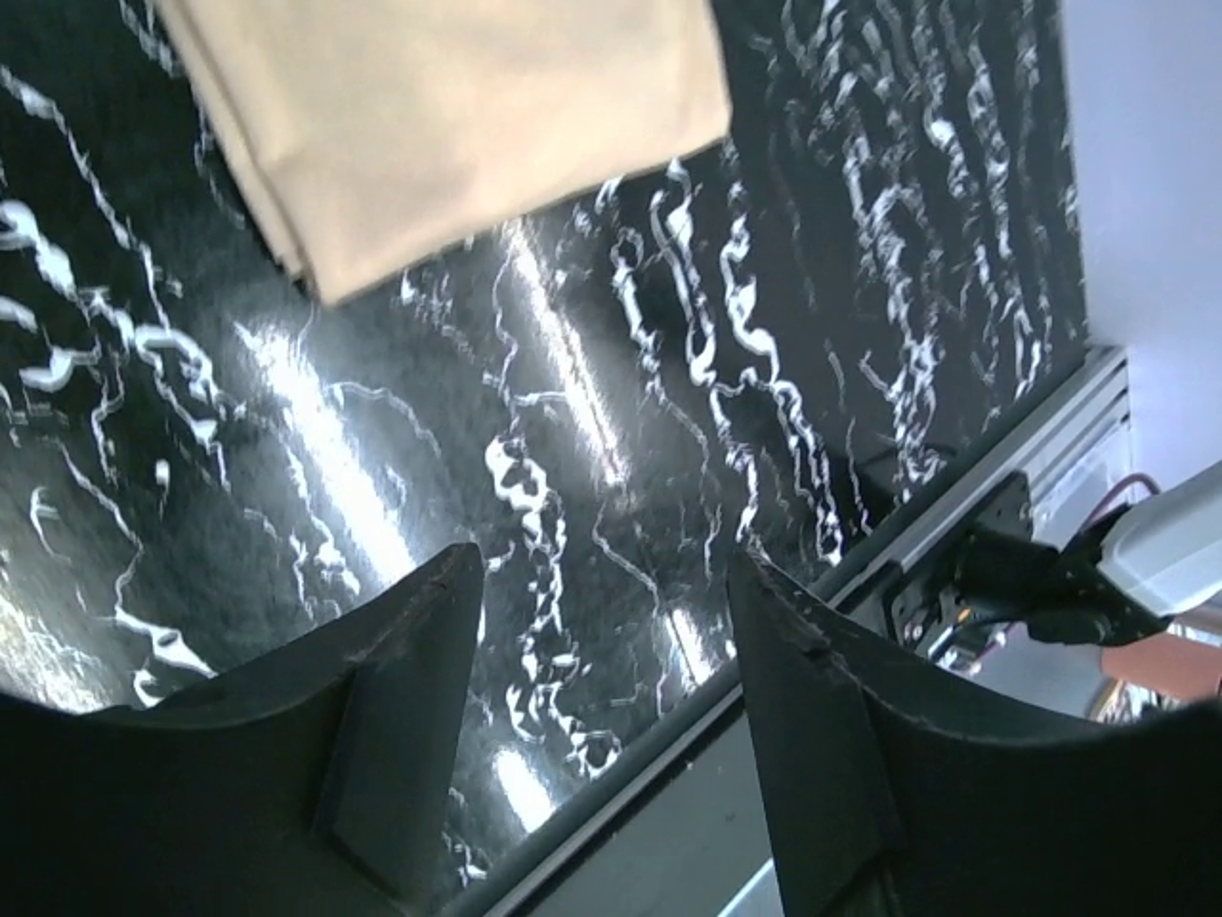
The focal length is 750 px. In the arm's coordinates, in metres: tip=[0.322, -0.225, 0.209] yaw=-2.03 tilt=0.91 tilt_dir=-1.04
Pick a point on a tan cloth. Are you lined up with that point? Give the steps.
Tan cloth: at (388, 128)
Spot straight below the gripper: (330, 452)
Offset right in the picture ≈ 0.022 m
Offset up in the picture ≈ 0.128 m
Picture right, in the arm's axes = (cos(yaw), sin(yaw)) = (cos(-2.03), sin(-2.03)) = (-0.443, -0.896)
Picture up, in the arm's axes = (-sin(yaw), cos(yaw)) = (0.896, -0.443)
Move = offset right × picture right + offset up × picture up = 0.022 × (-0.443, -0.896) + 0.128 × (0.896, -0.443) = (0.105, -0.076) m
Target = tip + move = (0.322, -0.225) + (0.105, -0.076) = (0.427, -0.301) m
Distance to move = √(0.105² + (-0.076)²) = 0.130 m
Lined up (within 0.02 m)? 0.130 ≥ 0.02, so no
